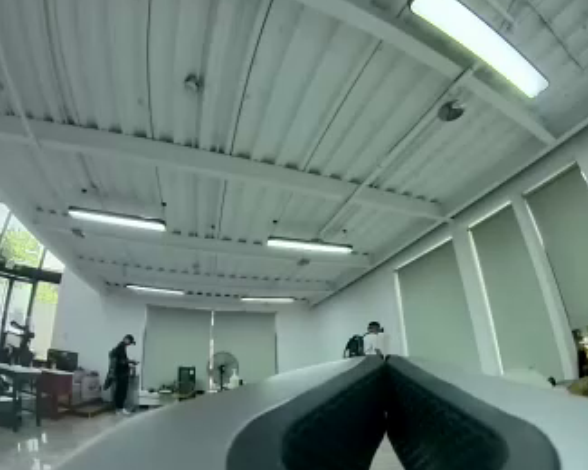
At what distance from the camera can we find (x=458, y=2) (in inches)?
35.35

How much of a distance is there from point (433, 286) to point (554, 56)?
327.2 cm

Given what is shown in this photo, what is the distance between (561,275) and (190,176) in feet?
13.128

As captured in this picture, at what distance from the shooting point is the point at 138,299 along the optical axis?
5.751 m

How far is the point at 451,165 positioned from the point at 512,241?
1.179 metres

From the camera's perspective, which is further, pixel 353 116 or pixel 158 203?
pixel 158 203

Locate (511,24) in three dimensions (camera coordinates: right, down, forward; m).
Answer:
(1.148, -1.232, 0.959)

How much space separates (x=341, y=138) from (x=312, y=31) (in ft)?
3.286

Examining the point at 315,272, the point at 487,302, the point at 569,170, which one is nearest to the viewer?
the point at 569,170

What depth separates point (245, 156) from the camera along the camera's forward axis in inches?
102.67

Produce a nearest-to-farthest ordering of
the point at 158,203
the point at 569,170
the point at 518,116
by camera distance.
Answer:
1. the point at 518,116
2. the point at 569,170
3. the point at 158,203

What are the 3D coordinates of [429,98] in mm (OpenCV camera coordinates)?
(1025, -1102, 1815)

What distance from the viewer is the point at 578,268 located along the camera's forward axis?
1.705 metres

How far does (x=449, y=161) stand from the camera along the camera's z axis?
8.130 feet

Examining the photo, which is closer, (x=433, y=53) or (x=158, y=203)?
(x=433, y=53)

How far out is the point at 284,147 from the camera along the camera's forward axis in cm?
248.0

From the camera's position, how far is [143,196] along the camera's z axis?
10.645 feet

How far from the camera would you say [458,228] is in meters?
3.163

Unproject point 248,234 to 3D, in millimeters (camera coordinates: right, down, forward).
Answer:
(-655, -11, 4064)

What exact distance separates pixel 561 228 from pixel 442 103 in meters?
1.928

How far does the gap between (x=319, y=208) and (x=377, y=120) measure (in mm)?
1510

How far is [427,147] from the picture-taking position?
2319 mm

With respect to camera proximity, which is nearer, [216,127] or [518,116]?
[518,116]
